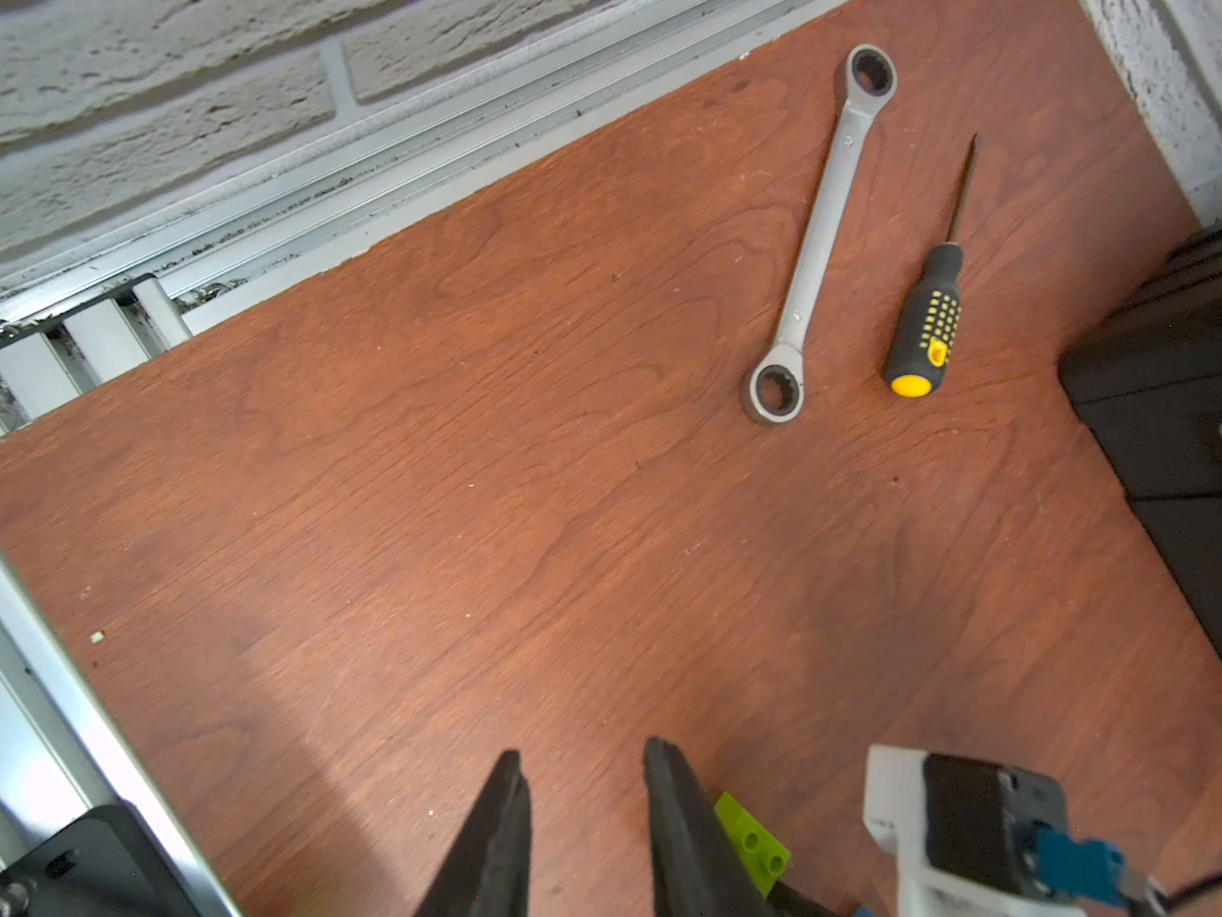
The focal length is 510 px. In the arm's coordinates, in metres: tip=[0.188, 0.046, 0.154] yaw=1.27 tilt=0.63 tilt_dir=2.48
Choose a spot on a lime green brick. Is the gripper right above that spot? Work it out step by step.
Lime green brick: at (765, 854)
Going straight down, the gripper lands at: (517, 619)
Gap right in the picture ≈ 0.116 m
Gap up in the picture ≈ -0.104 m
Picture right, in the arm's axes = (cos(yaw), sin(yaw)) = (cos(1.27), sin(1.27)) = (0.296, 0.955)
Picture up, in the arm's axes = (-sin(yaw), cos(yaw)) = (-0.955, 0.296)
Move = gap right × picture right + gap up × picture up = 0.116 × (0.296, 0.955) + (-0.104) × (-0.955, 0.296) = (0.134, 0.080) m
Goal = tip + move = (0.188, 0.046) + (0.134, 0.080) = (0.322, 0.126) m
Distance to move = √(0.134² + 0.080²) = 0.156 m
Lined up (within 0.02 m)? 0.156 ≥ 0.02, so no
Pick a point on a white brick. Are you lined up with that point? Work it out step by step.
White brick: at (67, 186)
Going straight down, the gripper lands at: (517, 619)
Gap right in the picture ≈ -0.198 m
Gap up in the picture ≈ 0.180 m
Picture right, in the arm's axes = (cos(yaw), sin(yaw)) = (cos(1.27), sin(1.27)) = (0.296, 0.955)
Picture up, in the arm's axes = (-sin(yaw), cos(yaw)) = (-0.955, 0.296)
Move = gap right × picture right + gap up × picture up = -0.198 × (0.296, 0.955) + 0.180 × (-0.955, 0.296) = (-0.231, -0.136) m
Goal = tip + move = (0.188, 0.046) + (-0.231, -0.136) = (-0.043, -0.090) m
Distance to move = √((-0.231)² + (-0.136)²) = 0.268 m
Lined up (within 0.02 m)? 0.268 ≥ 0.02, so no
